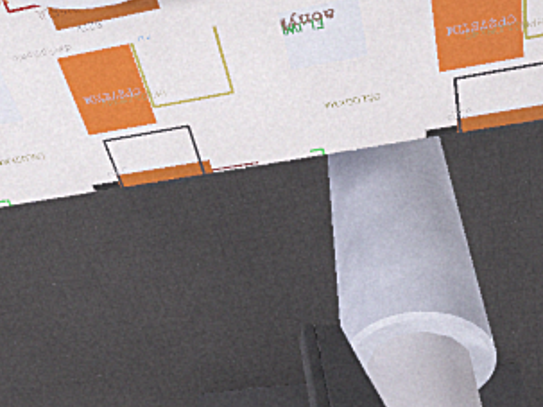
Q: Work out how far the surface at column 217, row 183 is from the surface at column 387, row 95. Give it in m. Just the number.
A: 0.98
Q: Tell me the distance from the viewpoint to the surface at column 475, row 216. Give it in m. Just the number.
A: 1.42
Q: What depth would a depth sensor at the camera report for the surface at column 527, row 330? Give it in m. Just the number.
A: 1.60
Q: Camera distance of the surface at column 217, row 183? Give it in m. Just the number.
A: 1.38
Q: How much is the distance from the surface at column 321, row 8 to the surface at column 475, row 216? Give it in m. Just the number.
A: 1.09
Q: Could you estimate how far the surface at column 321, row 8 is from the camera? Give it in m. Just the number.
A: 0.38
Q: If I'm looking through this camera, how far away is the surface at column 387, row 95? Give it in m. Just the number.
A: 0.41
